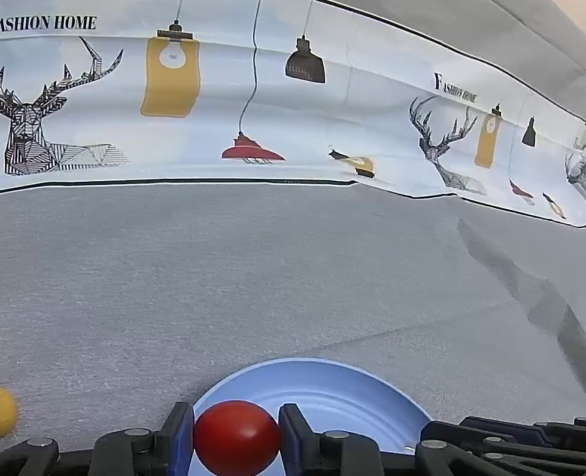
1. Say whether the point at (4, 56) is located less than 0.3 m from the camera that shot this. Return a boolean.
False
2. Estimate depth: the point at (138, 110). Report lengths in meters.
About 0.47 m.
3. In terms of distance from the camera, by what margin does the point at (536, 200) exceed the point at (357, 408)? Report lengths in meters.
Roughly 0.59 m farther from the camera.
4. how far away is the point at (38, 195) from the camera in this shot
Report lengths in meters.
Around 0.35 m.
5. camera to the point at (369, 315) distance pls
Report lengths in meters.
0.38 m, roughly.
6. Could you estimate how far the point at (369, 325) is from the camera? Report lengths in meters.
The point at (369, 325) sits about 0.38 m away.
7. Between the point at (357, 408) and the point at (369, 325), what's the distance? Report lengths in meters.
Around 0.10 m.
